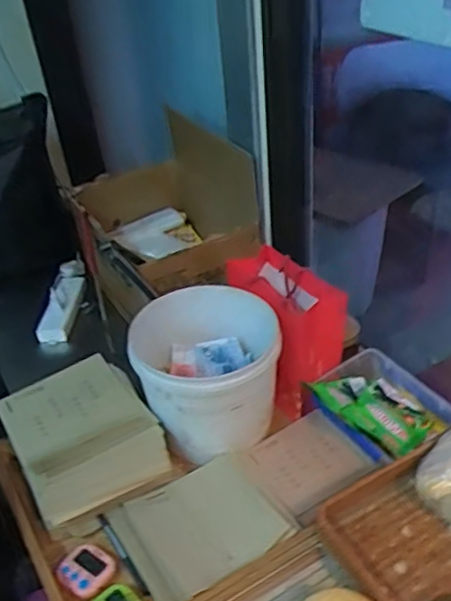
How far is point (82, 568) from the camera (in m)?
0.76
